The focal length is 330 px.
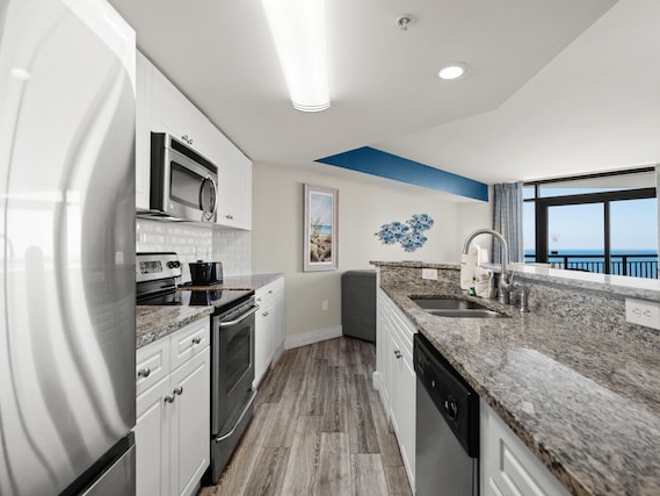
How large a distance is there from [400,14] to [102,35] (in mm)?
1136

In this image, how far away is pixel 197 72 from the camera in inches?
72.4

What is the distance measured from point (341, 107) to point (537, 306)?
1688 mm

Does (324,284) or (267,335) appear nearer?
(267,335)

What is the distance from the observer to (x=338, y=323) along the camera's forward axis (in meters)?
4.45

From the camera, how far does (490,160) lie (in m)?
4.74

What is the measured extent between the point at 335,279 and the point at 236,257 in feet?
4.66

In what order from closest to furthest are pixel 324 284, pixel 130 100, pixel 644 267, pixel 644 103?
pixel 130 100
pixel 644 103
pixel 324 284
pixel 644 267

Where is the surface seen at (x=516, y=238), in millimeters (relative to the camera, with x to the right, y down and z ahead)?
(3455, -171, 6014)

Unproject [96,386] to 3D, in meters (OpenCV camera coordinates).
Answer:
(-0.47, 0.28, 0.68)

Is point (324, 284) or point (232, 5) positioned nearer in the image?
point (232, 5)

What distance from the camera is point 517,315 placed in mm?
1483

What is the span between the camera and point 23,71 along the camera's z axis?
20.5 inches

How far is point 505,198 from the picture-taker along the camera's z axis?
612cm

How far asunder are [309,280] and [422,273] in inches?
77.2

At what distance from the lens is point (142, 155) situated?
1.66m

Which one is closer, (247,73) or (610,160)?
(247,73)

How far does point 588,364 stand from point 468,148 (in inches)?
152

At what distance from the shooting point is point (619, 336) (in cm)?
105

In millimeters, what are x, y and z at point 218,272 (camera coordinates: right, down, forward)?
(-945, 207, 2839)

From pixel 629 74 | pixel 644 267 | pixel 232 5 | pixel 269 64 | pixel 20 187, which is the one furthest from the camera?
pixel 644 267

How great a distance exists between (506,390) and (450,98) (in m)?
1.95

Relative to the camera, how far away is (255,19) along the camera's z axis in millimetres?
1408
